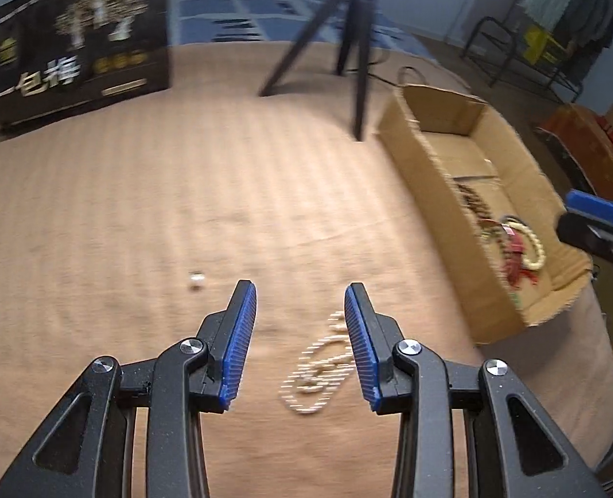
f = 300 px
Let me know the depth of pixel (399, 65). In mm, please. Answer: The depth is 423 millimeters.
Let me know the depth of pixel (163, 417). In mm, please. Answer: The depth is 54 millimeters.
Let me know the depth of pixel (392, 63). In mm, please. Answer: The depth is 419 millimeters.
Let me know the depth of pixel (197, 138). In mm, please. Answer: The depth is 256 millimeters.
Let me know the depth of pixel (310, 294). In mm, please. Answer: The depth is 212 millimeters.
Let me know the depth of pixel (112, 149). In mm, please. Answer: The depth is 228 millimeters.
